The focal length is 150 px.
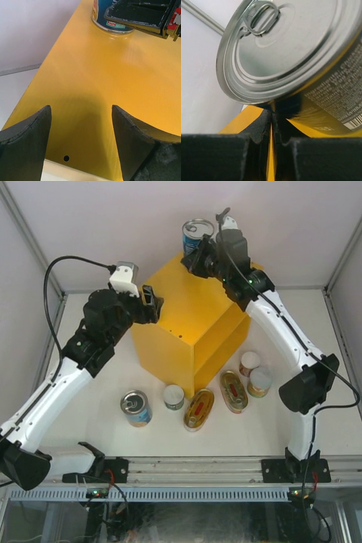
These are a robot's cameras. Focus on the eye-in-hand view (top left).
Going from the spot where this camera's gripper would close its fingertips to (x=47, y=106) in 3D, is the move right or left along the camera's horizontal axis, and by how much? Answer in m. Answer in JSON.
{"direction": "left", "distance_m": 0.031}

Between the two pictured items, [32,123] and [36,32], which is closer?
[32,123]

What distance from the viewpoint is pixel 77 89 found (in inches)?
6.87

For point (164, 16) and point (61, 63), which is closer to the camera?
point (164, 16)

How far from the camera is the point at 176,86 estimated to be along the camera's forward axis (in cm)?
20.6

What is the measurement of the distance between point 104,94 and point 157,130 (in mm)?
97

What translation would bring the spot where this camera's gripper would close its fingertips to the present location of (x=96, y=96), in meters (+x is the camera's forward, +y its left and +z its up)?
(0.026, -0.016, 0.012)

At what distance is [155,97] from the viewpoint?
19.0 centimetres

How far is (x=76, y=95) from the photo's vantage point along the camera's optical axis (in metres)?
0.170

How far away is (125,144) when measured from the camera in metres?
0.103

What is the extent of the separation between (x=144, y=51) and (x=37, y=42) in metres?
0.431

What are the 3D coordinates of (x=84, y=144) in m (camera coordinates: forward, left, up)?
(0.142, 0.006, -0.052)

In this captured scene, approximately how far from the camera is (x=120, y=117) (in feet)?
0.377

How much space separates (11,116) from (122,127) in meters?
0.108

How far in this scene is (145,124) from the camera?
95 mm

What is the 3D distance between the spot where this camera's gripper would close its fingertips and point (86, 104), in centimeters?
1.8

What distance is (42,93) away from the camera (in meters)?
0.164

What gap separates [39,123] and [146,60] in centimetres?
18.5

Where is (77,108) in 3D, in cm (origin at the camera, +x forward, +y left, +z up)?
(16.2, 1.4, -1.9)

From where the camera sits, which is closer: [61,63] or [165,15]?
[165,15]

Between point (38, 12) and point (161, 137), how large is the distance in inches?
19.85

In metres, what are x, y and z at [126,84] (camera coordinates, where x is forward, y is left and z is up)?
(0.193, -0.046, 0.008)

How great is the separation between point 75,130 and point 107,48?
13.5cm

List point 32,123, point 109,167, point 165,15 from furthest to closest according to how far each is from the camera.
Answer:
point 165,15
point 109,167
point 32,123

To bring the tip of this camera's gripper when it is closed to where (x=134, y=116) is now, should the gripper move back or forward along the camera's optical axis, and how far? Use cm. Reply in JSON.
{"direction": "forward", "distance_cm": 2.1}

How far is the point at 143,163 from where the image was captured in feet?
0.242

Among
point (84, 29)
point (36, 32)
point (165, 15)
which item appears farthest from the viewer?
point (36, 32)
